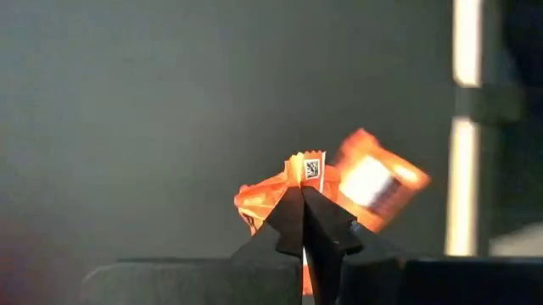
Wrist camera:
For this image, is the orange-red candy packet at x=365, y=183 less than 110 mm away from the camera?
(1) Yes (2) No
(2) No
For this image, is point x=318, y=284 less than 200 mm away from the camera?
(1) Yes (2) No
(1) Yes
For this image, is point x=262, y=42 less than 300 mm away from the camera?
(1) Yes (2) No
(1) Yes
For this image, is point x=167, y=149 less than 320 mm away from the camera?
(1) No (2) Yes
(2) Yes
For this image, is point x=317, y=203 less than 70 mm away from the camera?
(1) No (2) Yes
(1) No
For this image, is point x=26, y=117 less than 300 mm away from the camera?
(1) No (2) Yes
(2) Yes
Estimate how far from the lens point x=296, y=116 is.
(1) 398 mm (2) 185 mm
(2) 185 mm
Measure point x=24, y=218 to the orange-red candy packet at x=365, y=183, straight line.
(1) 153 mm (2) 217 mm
(2) 217 mm
